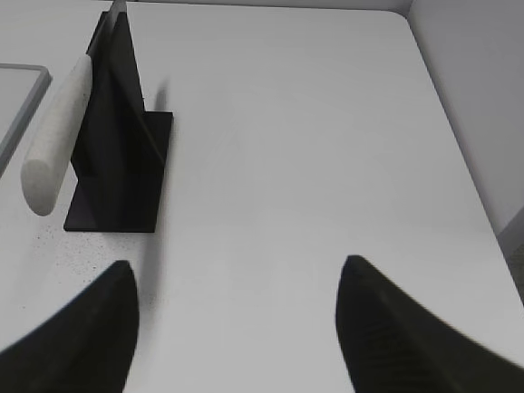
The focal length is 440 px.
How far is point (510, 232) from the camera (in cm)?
40.2
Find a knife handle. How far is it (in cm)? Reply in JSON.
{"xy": [50, 151], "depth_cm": 24.9}
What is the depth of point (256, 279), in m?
0.37
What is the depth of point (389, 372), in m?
0.09
